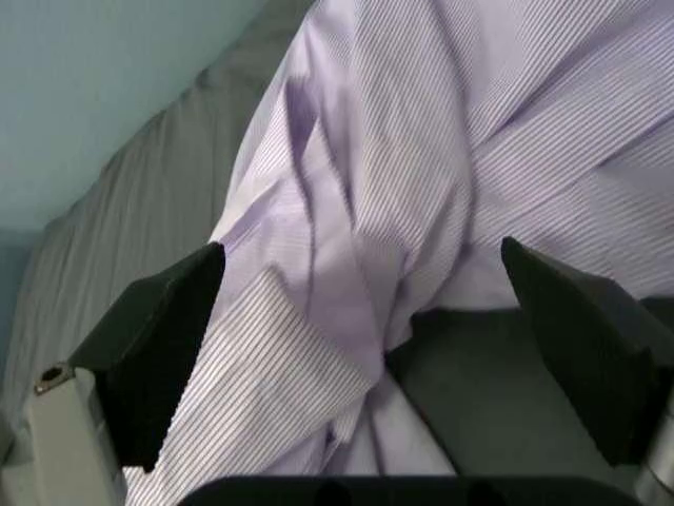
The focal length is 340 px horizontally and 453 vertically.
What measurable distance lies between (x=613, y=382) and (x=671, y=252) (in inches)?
4.28

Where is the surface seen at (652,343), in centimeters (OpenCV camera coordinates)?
(6.8, 1.4, 7.2)

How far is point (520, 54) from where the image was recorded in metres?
0.161

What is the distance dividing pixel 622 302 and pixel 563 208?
0.088 m

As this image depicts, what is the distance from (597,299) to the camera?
84mm

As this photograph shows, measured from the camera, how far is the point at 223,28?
1.667 ft

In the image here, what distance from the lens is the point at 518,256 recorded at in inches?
4.45

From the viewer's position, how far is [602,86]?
150 mm

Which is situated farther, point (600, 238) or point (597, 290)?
point (600, 238)

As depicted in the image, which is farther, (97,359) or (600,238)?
(600,238)

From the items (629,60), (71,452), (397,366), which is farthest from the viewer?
(397,366)

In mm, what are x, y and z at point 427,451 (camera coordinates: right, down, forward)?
(53, 84, 195)

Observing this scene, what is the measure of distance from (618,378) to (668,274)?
11.0cm

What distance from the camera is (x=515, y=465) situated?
175 millimetres

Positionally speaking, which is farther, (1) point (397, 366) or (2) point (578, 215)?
(1) point (397, 366)

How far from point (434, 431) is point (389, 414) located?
1.08 inches

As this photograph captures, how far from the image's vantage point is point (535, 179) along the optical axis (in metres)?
0.166

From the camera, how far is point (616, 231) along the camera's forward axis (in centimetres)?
15.0

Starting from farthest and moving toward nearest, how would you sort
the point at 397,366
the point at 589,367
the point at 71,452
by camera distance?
the point at 397,366 → the point at 589,367 → the point at 71,452

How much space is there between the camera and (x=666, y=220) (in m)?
0.144

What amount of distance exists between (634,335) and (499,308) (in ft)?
0.421

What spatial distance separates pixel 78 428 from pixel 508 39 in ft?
0.645

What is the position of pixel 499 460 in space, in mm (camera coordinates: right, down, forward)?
(88, 81, 179)
